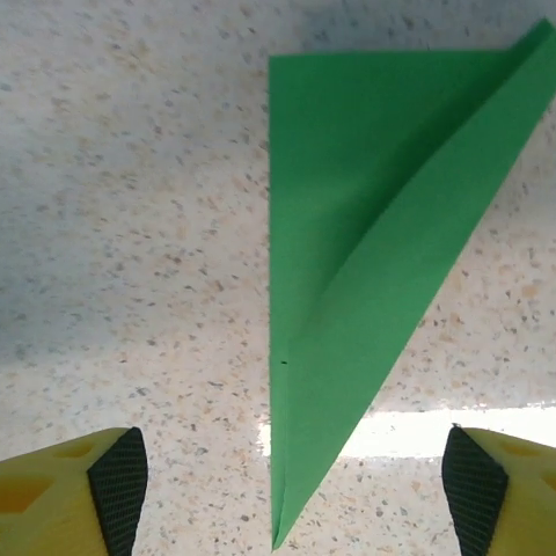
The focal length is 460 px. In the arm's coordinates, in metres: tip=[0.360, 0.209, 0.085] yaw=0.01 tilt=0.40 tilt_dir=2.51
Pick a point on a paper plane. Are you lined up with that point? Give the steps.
Paper plane: pixel (379, 266)
Where the gripper would land: (360, 333)
Offset right in the picture ≈ 0.005 m
Offset up in the picture ≈ 0.025 m
Picture right, in the arm's axes = (cos(yaw), sin(yaw)) = (cos(0.01), sin(0.01)) = (1.000, 0.010)
Picture up, in the arm's axes = (-sin(yaw), cos(yaw)) = (-0.010, 1.000)
Move = offset right × picture right + offset up × picture up = 0.005 × (1.000, 0.010) + 0.025 × (-0.010, 1.000) = (0.005, 0.025) m
Goal = tip + move = (0.360, 0.209) + (0.005, 0.025) = (0.365, 0.234) m
Distance to move = √(0.005² + 0.025²) = 0.025 m
Lined up (within 0.02 m)? 0.025 ≥ 0.02, so no
